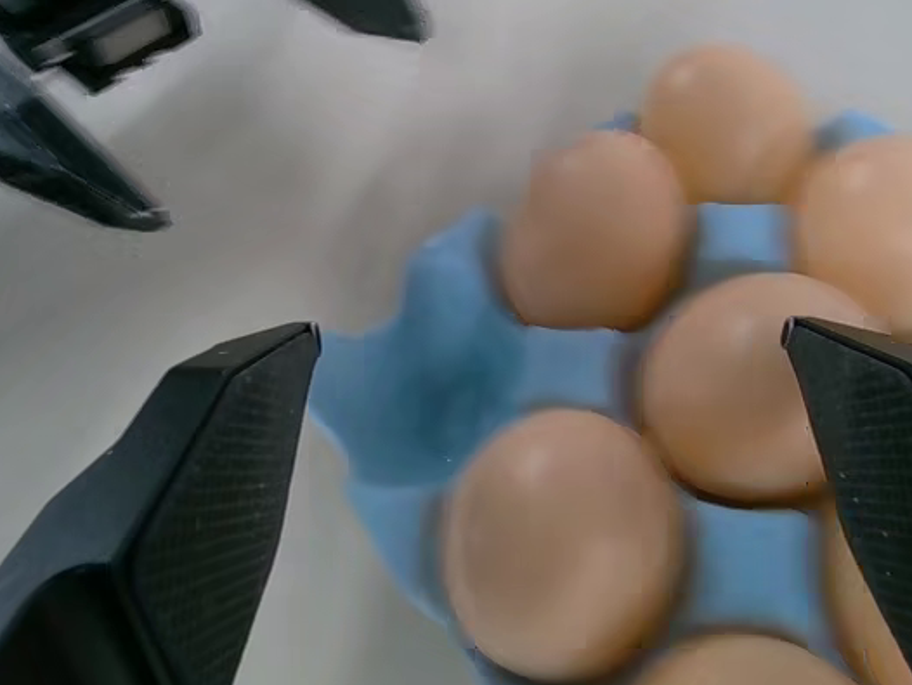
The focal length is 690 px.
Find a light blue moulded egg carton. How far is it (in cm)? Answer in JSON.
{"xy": [413, 392], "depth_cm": 14.5}
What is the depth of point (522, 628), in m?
0.10
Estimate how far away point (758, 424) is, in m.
0.11
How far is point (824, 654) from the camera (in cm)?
10.0
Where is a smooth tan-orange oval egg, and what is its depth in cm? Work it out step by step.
Location: (583, 547)
Endpoints: (442, 546), (684, 546)
Apparent size = 684 - 442 = 242 px
Physical size ≈ 3.9 cm
Depth = focal length · physical size / apparent size = 690 · 3.9 / 242 = 11.1 cm
